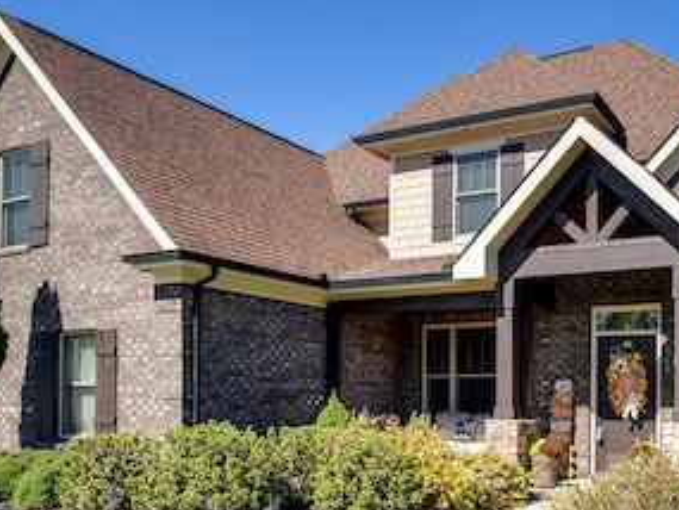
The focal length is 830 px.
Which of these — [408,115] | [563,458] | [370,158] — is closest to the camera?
[563,458]

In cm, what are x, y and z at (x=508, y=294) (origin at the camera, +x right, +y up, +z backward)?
(250, -58, -1193)

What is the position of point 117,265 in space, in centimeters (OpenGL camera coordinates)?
(-346, -18, -1365)

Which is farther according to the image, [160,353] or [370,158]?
[370,158]

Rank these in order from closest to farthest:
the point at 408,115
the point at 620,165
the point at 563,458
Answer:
the point at 620,165, the point at 563,458, the point at 408,115

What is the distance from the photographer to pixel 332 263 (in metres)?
15.2

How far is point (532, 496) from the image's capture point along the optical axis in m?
11.5

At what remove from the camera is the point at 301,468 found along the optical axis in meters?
10.2

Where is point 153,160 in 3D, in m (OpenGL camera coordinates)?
(-3.07, 1.58, -14.48)

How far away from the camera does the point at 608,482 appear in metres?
8.02

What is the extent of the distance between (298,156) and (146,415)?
823 centimetres

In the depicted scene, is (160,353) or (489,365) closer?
(160,353)

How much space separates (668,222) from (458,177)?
535cm

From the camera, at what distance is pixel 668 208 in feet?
33.9

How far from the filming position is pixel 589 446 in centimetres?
1313

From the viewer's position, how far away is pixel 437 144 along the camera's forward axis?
607 inches

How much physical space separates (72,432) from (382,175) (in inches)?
322

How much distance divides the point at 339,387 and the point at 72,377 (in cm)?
446

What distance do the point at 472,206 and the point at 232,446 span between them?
7.06 meters

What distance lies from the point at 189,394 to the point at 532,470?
5.18 meters

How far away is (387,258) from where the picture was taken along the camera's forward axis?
640 inches

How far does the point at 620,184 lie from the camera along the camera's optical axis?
10.9 meters

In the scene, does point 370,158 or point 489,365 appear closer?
point 489,365
